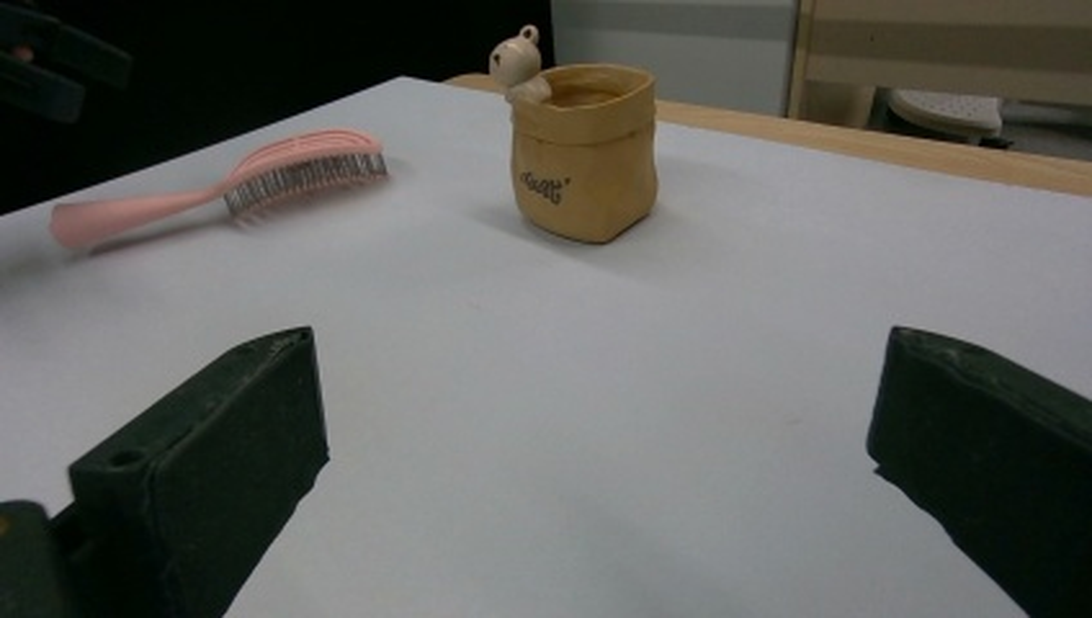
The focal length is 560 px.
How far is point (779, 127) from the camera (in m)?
0.455
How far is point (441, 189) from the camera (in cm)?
40.0
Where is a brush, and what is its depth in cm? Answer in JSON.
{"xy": [251, 176], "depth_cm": 39.9}
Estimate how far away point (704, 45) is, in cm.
143.5
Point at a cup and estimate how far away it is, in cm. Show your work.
Location: (585, 153)
Edges: (511, 154), (652, 154)
Apparent size = 652 - 511 = 141 px
Physical size ≈ 7.7 cm
Distance = focal length * physical size / apparent size = 560 * 7.7 / 141 = 30.6 cm
